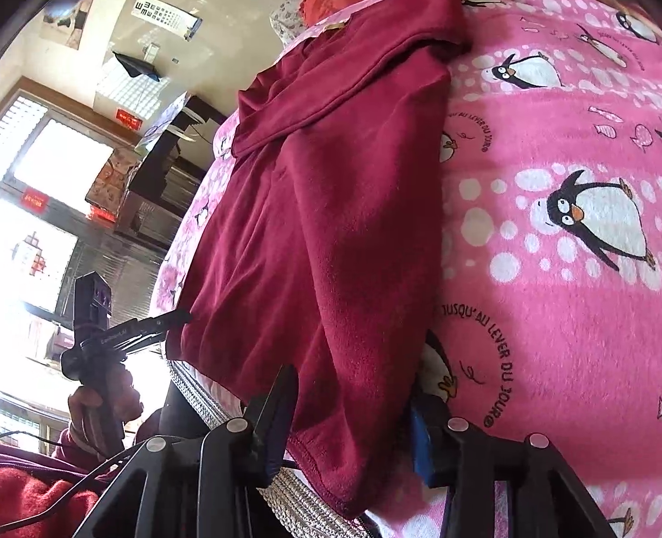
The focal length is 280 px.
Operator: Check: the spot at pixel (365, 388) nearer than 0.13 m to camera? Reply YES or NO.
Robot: YES
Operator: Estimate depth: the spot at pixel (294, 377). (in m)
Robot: It's about 0.108 m away.
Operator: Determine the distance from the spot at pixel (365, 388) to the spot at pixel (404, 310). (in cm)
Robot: I'd say 3.6 cm.
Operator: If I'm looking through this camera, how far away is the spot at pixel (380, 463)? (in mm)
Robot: The depth is 89 mm.
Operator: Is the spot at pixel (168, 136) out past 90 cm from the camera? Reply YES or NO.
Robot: YES
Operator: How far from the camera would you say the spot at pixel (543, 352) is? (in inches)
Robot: About 3.0 in from the camera.
